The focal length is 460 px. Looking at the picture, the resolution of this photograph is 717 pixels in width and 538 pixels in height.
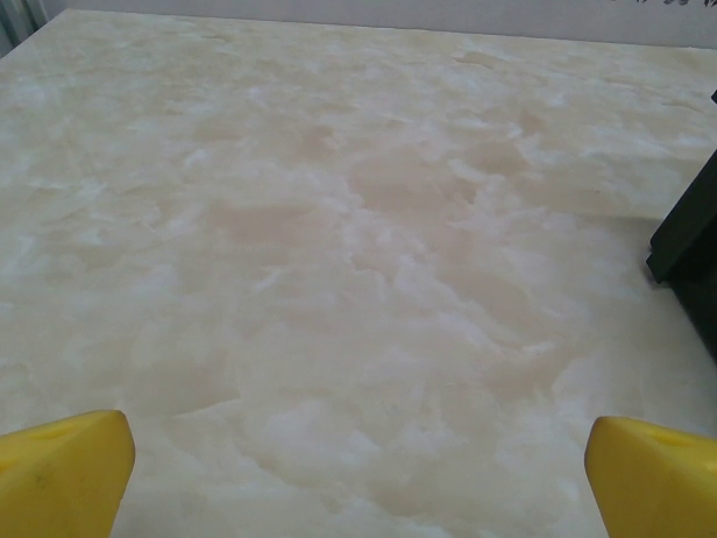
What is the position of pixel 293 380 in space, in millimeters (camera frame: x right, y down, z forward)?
(-24, 42, 172)

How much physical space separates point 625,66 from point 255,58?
0.31m

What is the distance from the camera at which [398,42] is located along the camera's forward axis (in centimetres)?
39.3

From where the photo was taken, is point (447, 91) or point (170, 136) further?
point (447, 91)

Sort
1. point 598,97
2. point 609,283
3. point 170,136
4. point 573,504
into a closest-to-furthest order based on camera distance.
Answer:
point 573,504, point 609,283, point 170,136, point 598,97

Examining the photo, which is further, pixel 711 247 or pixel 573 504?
pixel 711 247

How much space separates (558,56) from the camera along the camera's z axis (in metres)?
0.39

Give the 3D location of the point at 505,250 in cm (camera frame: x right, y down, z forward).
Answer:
(7.2, -0.9, 22.6)

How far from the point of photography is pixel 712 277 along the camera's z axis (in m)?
0.18

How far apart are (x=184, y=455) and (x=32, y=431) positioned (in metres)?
0.08

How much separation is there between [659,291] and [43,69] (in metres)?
0.42

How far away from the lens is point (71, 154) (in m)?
0.26

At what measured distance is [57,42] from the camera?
0.36 meters

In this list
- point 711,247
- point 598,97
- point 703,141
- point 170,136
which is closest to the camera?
point 711,247

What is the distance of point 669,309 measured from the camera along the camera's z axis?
0.20m

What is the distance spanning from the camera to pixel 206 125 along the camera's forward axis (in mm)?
289

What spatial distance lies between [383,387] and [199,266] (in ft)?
0.33

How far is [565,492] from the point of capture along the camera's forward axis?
15.0 centimetres

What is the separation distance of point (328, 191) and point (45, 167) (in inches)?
6.24

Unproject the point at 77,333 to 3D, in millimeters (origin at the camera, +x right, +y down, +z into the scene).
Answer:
(-112, 26, 180)

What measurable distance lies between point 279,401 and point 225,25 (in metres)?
0.36

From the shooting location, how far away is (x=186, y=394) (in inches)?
6.52

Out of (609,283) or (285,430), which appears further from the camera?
(609,283)
